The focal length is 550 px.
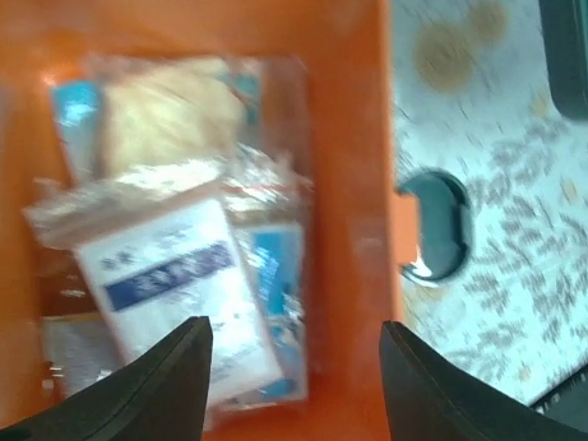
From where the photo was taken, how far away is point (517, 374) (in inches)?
14.36

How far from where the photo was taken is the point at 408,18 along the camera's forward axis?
0.355m

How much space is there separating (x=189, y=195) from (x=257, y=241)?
4.6cm

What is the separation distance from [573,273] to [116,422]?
1.229ft

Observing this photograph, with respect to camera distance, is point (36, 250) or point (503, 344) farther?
point (503, 344)

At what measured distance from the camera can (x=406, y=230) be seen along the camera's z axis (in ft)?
0.705

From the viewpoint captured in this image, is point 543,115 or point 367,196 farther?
point 543,115

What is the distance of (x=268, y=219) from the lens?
0.956ft

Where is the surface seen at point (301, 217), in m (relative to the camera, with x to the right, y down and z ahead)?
(0.004, -0.001, 0.299)

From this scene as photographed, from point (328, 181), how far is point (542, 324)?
0.647ft

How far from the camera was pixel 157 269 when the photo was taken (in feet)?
0.804

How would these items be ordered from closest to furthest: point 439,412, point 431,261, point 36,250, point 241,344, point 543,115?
point 439,412
point 241,344
point 36,250
point 431,261
point 543,115

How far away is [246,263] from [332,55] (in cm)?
11.1

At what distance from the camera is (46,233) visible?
246 mm

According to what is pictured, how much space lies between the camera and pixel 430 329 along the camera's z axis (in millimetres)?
351

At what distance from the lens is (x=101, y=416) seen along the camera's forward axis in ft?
0.258

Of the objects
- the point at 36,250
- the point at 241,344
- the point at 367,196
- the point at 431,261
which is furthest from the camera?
the point at 431,261

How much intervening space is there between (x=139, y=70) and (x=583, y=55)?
21.4cm

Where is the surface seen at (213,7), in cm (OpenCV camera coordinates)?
(-3.6, -9.7, 25.7)

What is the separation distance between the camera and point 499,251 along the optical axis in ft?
1.197

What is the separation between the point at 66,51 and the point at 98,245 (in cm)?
11.2

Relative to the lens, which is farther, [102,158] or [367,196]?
[102,158]

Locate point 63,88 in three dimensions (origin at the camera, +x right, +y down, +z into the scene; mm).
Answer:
(-122, -69, 297)
